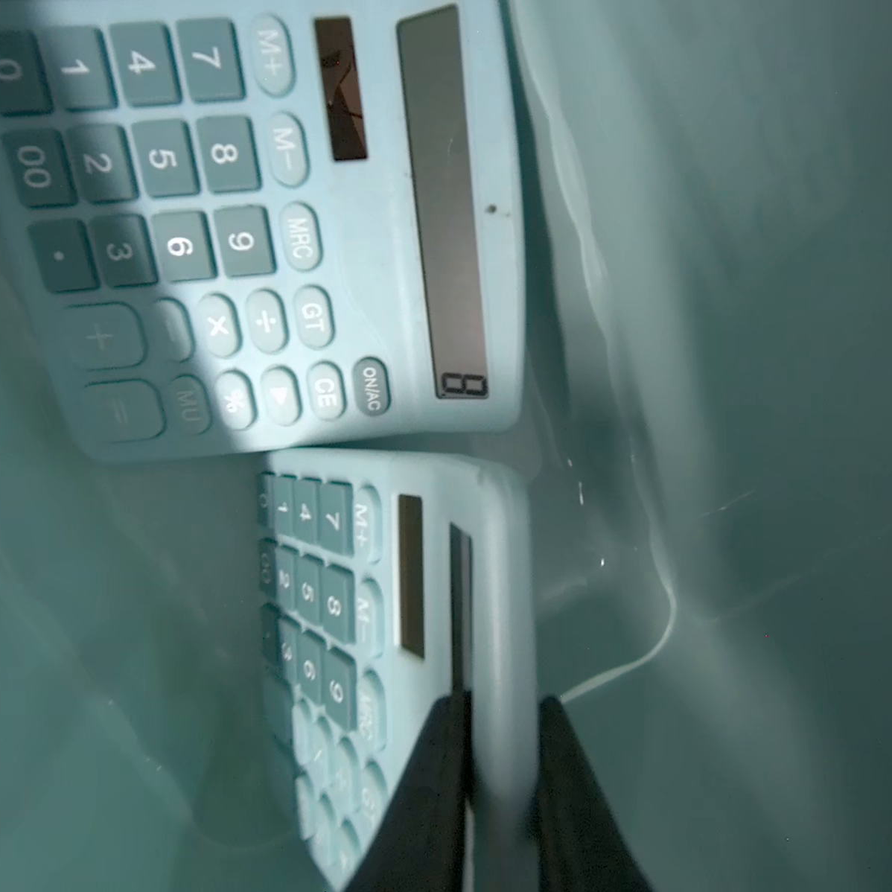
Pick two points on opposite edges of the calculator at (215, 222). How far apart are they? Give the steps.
True span ≈ 14.3 cm
Edge pixels: (3, 234), (519, 206)
Apparent span = √((519 - 3)² + (234 - 206)²) = 517 px
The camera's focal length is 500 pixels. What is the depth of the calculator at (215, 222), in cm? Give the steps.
Depth = focal length · true span / apparent span = 500 · 14.3 / 517 = 13.8 cm
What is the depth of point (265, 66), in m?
0.14
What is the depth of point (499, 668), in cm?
7.2
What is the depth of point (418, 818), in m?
0.06
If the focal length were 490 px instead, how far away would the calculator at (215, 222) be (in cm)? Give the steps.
Depth = focal length · true span / apparent span = 490 · 14.3 / 517 = 13.6 cm
